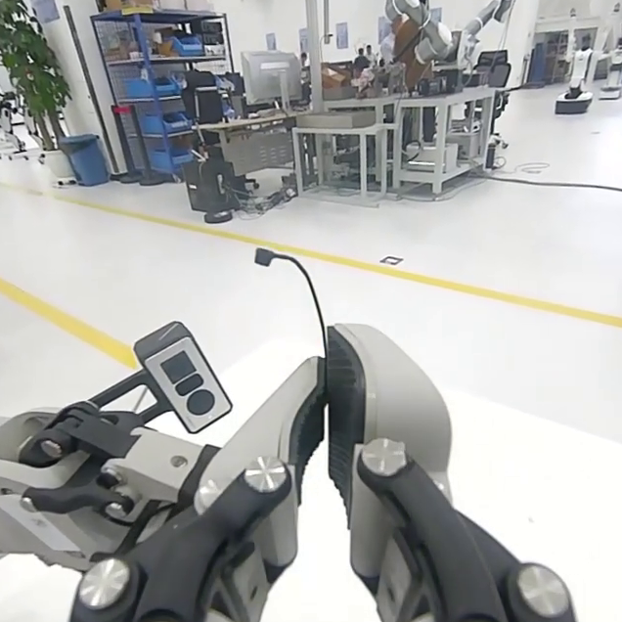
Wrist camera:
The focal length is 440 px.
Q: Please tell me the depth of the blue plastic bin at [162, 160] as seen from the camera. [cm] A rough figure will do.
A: 492 centimeters.
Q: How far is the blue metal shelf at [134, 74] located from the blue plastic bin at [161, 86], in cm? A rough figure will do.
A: 30 centimeters.
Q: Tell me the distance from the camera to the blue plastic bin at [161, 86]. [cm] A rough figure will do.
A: 459 centimeters.
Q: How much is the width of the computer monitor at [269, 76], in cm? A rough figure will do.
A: 54 centimeters.
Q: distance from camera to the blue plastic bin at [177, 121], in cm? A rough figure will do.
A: 475 centimeters.
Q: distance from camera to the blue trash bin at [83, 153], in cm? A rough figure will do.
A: 496 centimeters.
